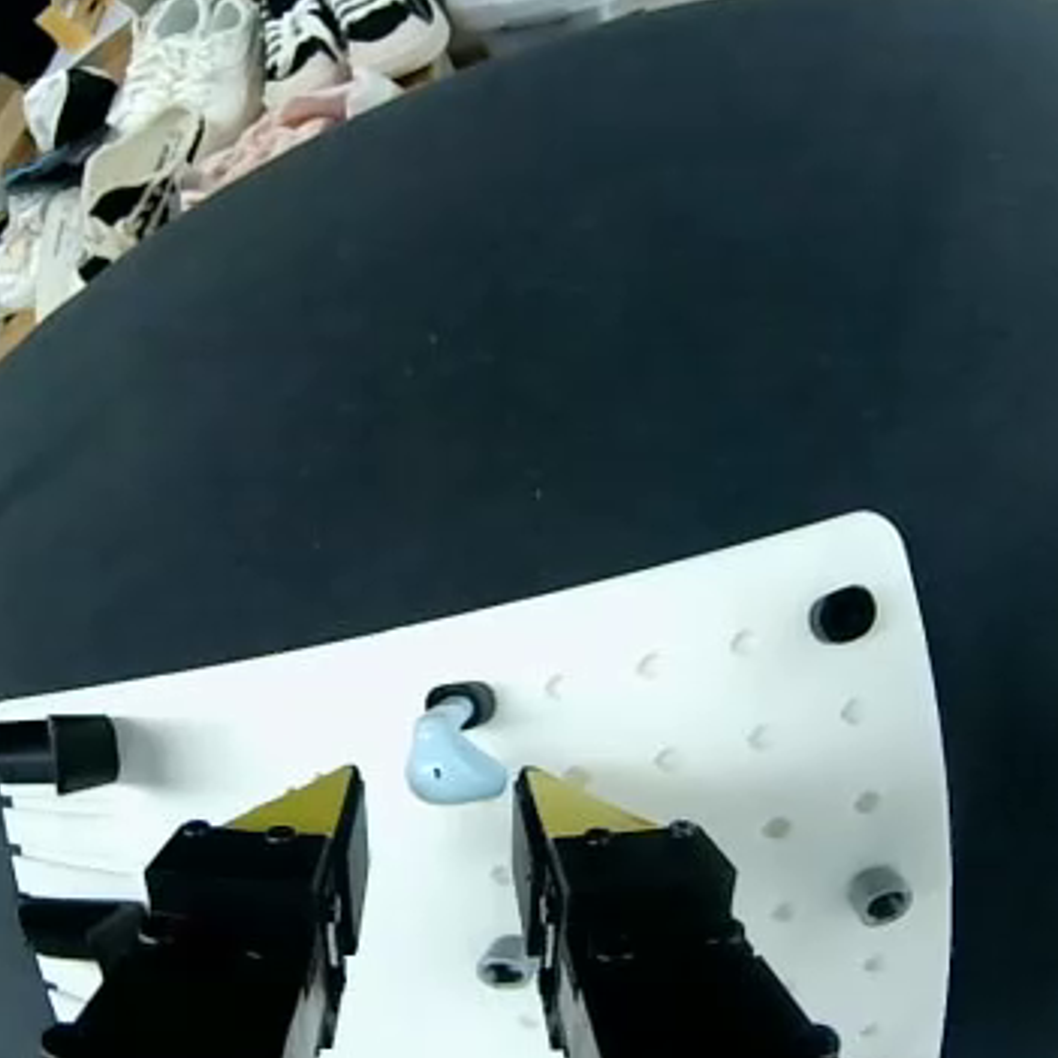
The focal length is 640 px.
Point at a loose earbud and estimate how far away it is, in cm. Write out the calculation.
Position in the image: (450, 755)
Opposite edges: (407, 786), (477, 744)
Apparent size = sqrt((477 - 407)**2 + (786 - 744)**2) = 82 px
Physical size ~ 1.4 cm
Distance from the camera = focal length * physical size / apparent size = 640 * 1.4 / 82 = 10.9 cm
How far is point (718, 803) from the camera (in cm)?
11.3
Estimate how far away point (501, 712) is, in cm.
13.3
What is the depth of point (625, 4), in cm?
84.5
